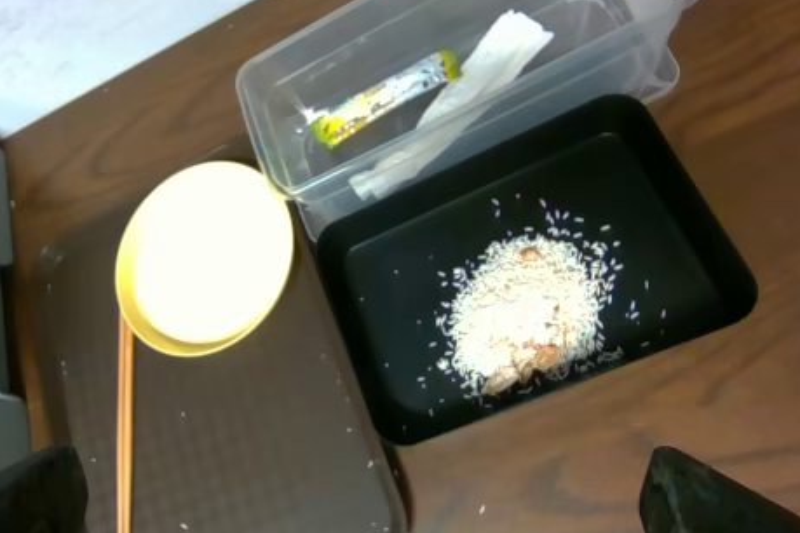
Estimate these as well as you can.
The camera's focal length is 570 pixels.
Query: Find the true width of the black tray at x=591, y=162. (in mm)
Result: 190
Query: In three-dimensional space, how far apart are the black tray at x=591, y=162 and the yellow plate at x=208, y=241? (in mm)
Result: 345
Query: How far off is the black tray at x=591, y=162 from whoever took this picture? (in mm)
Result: 445
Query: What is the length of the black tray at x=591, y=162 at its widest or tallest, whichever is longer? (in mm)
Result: 279
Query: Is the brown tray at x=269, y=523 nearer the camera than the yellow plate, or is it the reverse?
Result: brown tray
